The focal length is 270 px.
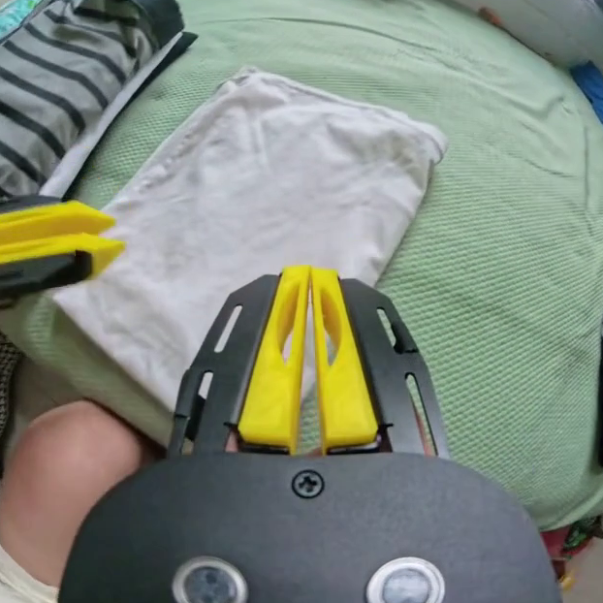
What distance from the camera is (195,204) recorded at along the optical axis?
0.26 meters

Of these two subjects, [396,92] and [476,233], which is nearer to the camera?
[476,233]

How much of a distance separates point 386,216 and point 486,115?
1.158 feet

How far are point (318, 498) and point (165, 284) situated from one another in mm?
240

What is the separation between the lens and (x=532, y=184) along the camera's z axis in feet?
0.99

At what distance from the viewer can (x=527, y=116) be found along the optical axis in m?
0.36

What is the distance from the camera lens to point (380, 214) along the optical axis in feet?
0.85

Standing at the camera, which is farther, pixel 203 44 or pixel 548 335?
pixel 203 44

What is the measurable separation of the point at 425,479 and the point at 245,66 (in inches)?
20.01

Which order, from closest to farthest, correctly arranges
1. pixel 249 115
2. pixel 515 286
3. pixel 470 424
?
pixel 470 424 → pixel 515 286 → pixel 249 115

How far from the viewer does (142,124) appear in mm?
291

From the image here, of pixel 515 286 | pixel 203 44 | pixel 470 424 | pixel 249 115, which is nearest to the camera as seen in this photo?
pixel 470 424

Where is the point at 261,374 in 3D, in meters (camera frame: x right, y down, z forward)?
(-0.012, 0.021, 0.076)

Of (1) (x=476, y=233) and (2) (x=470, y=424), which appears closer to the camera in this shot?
(2) (x=470, y=424)

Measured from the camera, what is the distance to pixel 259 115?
0.972 feet

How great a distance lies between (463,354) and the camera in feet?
0.80

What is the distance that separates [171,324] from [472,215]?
1.158 feet

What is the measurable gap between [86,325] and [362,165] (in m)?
0.34

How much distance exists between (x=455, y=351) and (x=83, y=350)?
38.7cm

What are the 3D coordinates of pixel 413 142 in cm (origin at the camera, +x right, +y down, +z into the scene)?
(12.7, -18.1, 25.9)

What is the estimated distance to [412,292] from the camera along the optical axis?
257 mm

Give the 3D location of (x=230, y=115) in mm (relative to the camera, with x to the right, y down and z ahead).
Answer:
(-96, -237, 293)

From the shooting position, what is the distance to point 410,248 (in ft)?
0.88
